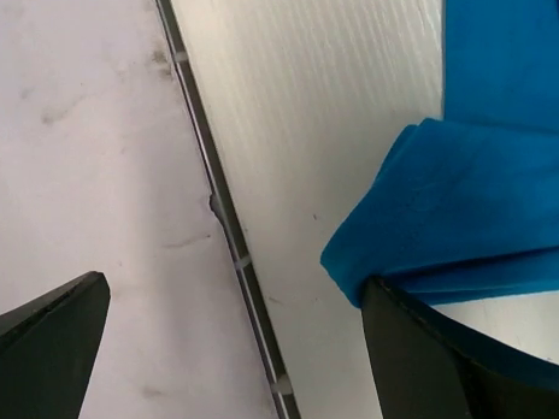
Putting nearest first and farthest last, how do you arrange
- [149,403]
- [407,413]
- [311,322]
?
[407,413], [311,322], [149,403]

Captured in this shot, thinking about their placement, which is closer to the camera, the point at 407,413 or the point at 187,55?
the point at 407,413

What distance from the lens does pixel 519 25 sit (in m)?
0.148

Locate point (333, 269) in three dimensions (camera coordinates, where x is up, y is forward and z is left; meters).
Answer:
(-0.024, 0.187, -0.021)

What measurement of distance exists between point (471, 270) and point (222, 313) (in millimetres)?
115

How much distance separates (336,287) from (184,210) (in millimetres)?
78

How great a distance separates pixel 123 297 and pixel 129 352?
0.114ft

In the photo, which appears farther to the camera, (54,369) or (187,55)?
(187,55)

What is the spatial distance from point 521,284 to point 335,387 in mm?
95

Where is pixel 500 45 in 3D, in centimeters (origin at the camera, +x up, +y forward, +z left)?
(5.1, 15.2, -6.8)

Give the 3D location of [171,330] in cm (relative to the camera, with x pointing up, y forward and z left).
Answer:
(-6.4, 24.4, 5.7)

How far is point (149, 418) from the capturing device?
271 millimetres

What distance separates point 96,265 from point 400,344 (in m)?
0.193

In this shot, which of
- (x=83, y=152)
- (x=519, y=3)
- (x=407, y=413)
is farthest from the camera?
(x=83, y=152)

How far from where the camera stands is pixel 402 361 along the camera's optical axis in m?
0.109

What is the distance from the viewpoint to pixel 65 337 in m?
0.111

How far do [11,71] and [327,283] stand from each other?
0.195 metres

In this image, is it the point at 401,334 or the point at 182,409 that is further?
the point at 182,409

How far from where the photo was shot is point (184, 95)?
0.204 m

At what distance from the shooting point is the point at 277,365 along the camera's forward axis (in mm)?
226

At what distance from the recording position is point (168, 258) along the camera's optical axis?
0.231 m

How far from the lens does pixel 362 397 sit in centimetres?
21.1

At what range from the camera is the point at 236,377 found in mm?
233
